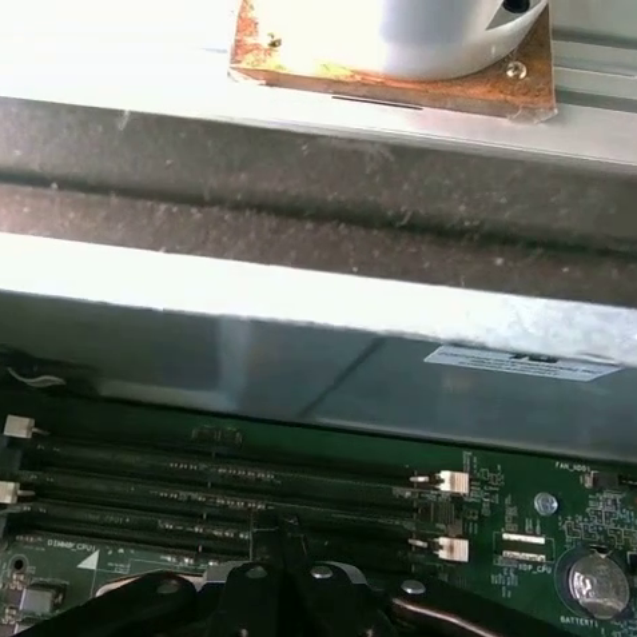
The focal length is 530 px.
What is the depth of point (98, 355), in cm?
15.0
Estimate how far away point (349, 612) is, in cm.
9.1
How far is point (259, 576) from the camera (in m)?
0.105
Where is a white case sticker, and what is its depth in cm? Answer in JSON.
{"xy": [449, 357], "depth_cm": 9.4}
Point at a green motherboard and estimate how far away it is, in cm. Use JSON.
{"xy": [22, 500], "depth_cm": 17.2}
